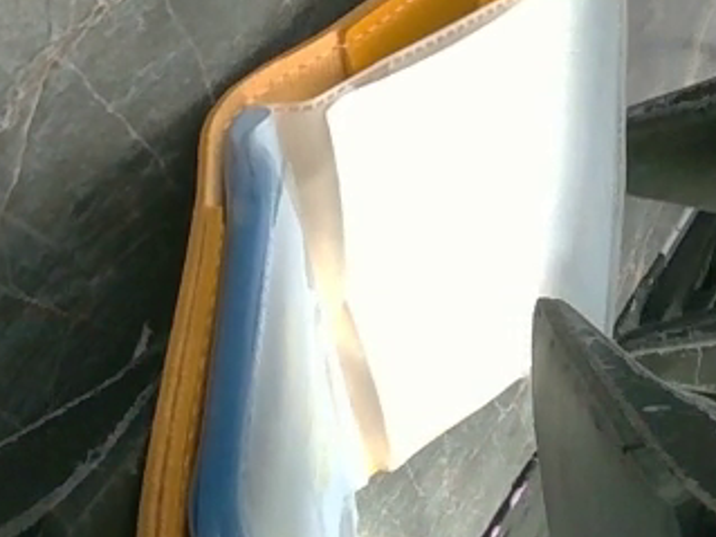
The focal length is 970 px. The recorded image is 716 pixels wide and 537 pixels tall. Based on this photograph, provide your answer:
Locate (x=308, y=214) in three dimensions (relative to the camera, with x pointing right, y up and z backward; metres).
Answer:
(-0.007, 0.008, -0.149)

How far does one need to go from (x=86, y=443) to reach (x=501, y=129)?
0.336ft

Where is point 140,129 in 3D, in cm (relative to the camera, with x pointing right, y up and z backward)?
(-2.8, 1.8, -12.6)

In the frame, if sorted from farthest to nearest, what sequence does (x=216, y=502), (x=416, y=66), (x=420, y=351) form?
(x=420, y=351), (x=416, y=66), (x=216, y=502)

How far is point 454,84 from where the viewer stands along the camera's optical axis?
158mm

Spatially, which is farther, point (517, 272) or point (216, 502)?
point (517, 272)

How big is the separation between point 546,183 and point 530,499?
186mm

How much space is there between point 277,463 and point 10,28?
6.4 centimetres

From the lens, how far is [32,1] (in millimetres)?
106

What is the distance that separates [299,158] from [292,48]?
18mm

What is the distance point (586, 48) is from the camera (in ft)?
0.58

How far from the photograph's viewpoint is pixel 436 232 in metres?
0.17

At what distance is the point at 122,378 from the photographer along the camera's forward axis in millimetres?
110

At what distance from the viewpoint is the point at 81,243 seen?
0.12 m

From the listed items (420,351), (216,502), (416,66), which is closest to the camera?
(216,502)

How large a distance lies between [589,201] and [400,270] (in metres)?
0.05

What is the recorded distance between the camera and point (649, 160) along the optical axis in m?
0.21

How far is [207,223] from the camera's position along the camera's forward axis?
12.8cm

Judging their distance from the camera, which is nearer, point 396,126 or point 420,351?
point 396,126

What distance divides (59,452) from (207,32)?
0.06 m

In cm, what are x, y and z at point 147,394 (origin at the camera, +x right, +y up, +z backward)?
(-2.2, -1.3, -10.5)

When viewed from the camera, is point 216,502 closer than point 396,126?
Yes

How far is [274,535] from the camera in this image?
0.13m
